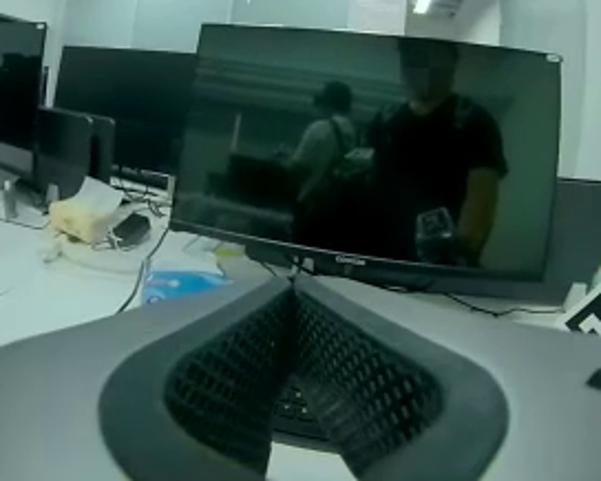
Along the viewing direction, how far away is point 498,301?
65.7 cm
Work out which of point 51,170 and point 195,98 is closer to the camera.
point 195,98
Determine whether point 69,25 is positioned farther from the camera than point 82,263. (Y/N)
Y
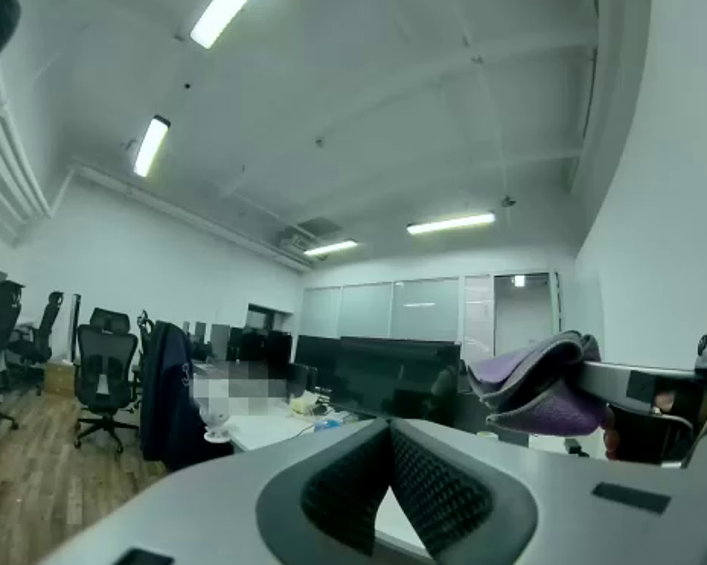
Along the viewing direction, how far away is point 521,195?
328.1 cm
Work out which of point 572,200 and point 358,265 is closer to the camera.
point 572,200
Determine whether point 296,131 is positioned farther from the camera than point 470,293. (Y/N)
N
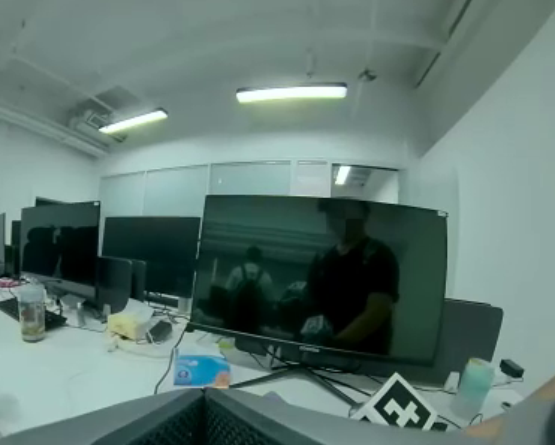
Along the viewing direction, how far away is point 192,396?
7.5 cm
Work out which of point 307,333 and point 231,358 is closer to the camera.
point 307,333
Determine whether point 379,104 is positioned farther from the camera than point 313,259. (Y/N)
Y
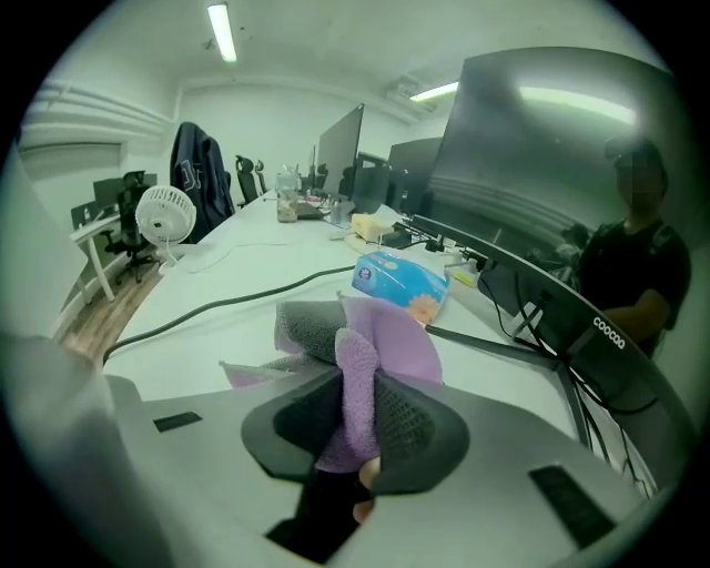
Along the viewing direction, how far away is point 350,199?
62.0 cm
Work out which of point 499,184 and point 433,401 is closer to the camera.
point 433,401
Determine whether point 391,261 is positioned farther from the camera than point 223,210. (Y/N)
N
